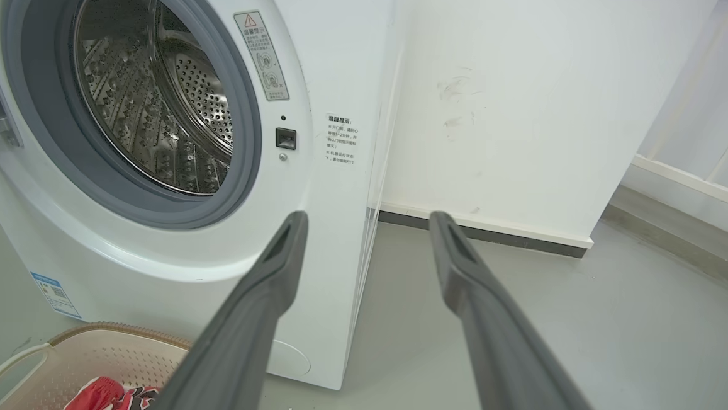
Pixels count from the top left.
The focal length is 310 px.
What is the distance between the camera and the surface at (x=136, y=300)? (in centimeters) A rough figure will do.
52 cm
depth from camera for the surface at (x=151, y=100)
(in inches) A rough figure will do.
27 in
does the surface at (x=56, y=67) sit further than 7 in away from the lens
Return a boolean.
True
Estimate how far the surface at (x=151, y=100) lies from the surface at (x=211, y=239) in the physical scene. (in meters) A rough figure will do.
0.46 m
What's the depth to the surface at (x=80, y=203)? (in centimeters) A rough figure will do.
46 cm
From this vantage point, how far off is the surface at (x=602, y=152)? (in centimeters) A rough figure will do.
81 cm
